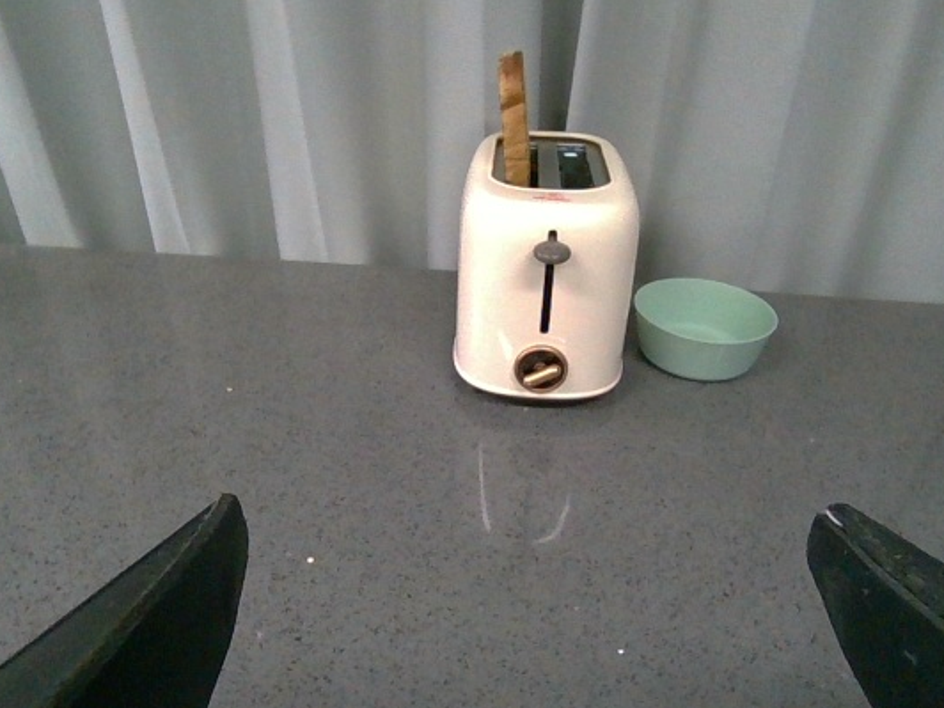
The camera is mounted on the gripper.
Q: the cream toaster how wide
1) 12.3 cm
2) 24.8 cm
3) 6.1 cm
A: 1)
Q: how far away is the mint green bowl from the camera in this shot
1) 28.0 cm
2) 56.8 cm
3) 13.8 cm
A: 2)
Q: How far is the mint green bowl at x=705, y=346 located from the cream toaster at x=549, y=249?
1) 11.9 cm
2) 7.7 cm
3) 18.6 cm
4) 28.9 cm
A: 3)
